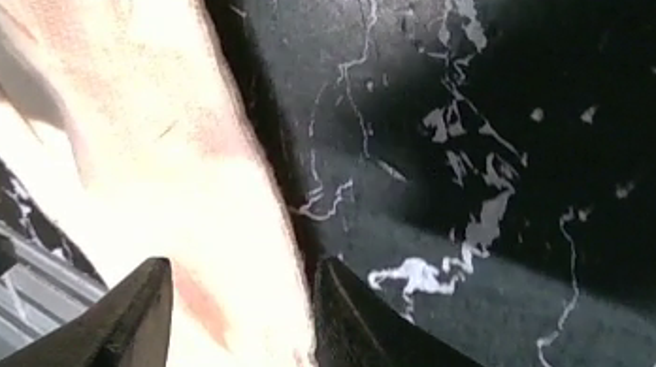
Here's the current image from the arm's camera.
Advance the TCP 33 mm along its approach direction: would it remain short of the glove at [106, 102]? yep
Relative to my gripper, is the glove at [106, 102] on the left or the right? left
